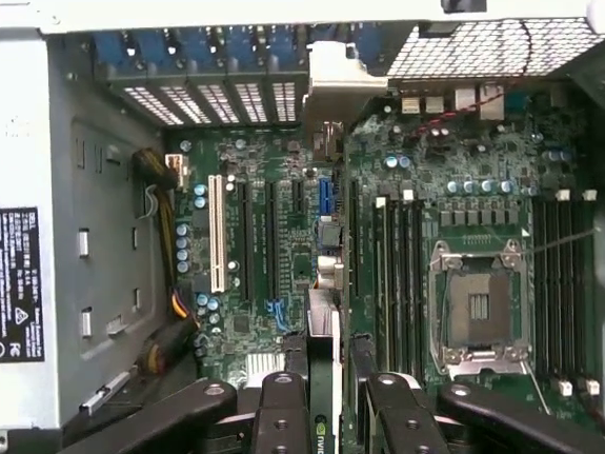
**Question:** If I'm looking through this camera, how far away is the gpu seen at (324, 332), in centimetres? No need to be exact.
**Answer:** It's 14 cm away.

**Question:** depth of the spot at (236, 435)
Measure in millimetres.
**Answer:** Estimated at 96 mm.

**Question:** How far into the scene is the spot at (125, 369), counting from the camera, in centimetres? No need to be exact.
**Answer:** Estimated at 24 cm.

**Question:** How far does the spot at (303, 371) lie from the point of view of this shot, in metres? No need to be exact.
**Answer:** Close to 0.12 m.

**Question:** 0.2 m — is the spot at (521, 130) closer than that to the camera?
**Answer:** no

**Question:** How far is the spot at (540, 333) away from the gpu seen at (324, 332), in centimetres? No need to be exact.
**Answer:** Just about 25 cm.

